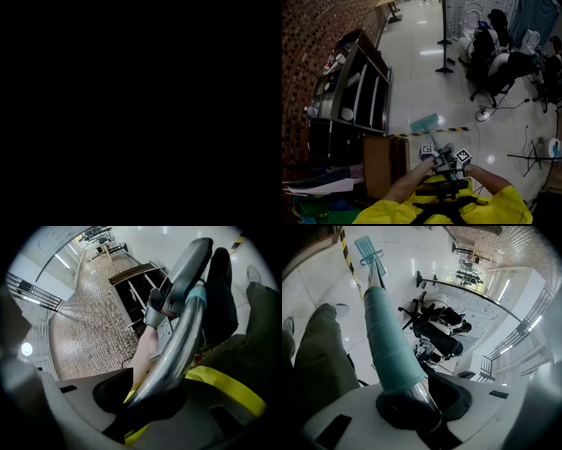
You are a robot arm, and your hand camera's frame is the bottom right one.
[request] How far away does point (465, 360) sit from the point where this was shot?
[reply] 3.24 metres
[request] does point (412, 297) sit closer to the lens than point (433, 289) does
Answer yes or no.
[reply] Yes
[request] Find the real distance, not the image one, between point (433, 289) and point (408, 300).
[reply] 0.93 metres
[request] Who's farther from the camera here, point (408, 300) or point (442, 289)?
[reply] Point (442, 289)
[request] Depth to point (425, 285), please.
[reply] 1.15 metres
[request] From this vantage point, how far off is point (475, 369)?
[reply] 2.64 metres
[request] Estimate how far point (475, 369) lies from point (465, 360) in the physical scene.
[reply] 0.71 metres
